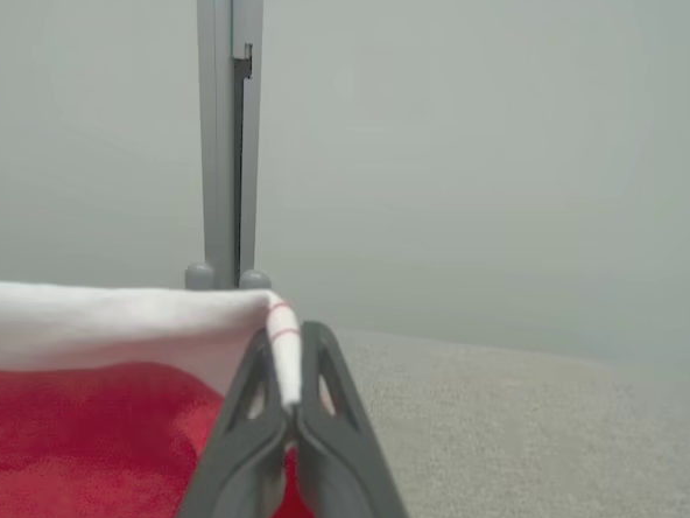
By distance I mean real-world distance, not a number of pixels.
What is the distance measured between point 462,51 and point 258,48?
0.207m

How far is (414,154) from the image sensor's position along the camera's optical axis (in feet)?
2.112

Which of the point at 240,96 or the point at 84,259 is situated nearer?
the point at 240,96

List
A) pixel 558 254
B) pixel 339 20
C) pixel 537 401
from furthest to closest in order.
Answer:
1. pixel 558 254
2. pixel 339 20
3. pixel 537 401

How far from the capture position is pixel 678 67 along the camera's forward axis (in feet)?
1.931

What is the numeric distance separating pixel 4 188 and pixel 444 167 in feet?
1.779

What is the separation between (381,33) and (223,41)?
0.545 ft

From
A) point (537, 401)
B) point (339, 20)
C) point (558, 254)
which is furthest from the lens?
point (558, 254)

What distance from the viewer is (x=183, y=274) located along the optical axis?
73.3 centimetres

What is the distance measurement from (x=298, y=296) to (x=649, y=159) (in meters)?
0.410

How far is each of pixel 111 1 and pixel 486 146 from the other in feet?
1.391

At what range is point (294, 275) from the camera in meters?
0.723

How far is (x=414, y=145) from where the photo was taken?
0.639 meters

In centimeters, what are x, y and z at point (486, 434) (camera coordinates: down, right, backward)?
(9.4, 7.4, -31.1)

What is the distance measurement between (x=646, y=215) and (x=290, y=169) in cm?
38.7

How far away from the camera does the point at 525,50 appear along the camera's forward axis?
59.1 cm

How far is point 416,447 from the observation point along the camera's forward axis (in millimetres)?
293

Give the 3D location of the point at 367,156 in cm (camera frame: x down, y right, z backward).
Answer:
(-11.1, 2.2, -64.8)

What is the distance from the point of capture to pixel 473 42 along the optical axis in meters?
0.591

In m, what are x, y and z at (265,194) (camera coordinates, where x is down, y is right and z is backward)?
(-0.076, -0.096, -0.677)

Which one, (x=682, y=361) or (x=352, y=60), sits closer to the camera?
(x=352, y=60)

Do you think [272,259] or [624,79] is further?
[272,259]

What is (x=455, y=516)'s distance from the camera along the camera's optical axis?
0.255 m
